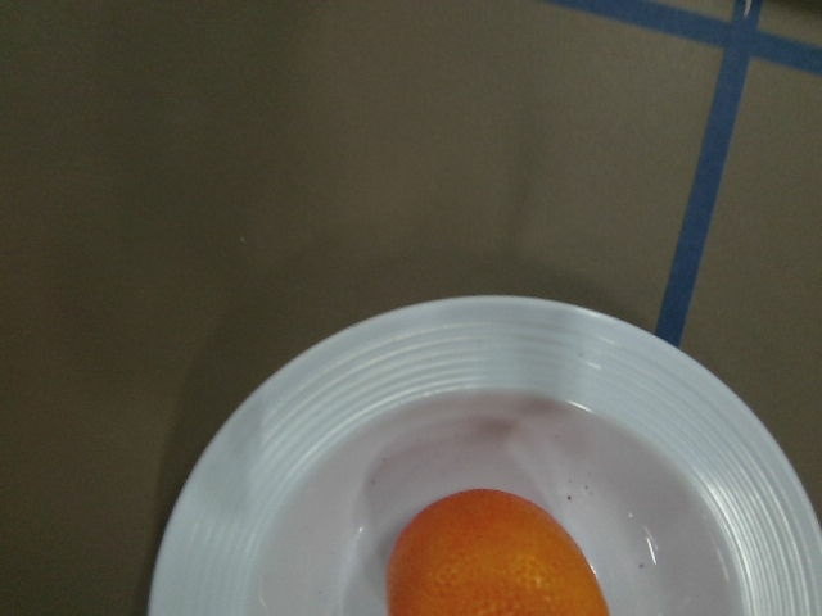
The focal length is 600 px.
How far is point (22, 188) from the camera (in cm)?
22.0
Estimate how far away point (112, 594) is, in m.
0.220
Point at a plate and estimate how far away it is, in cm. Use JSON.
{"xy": [323, 438], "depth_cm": 19.0}
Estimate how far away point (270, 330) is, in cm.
22.0
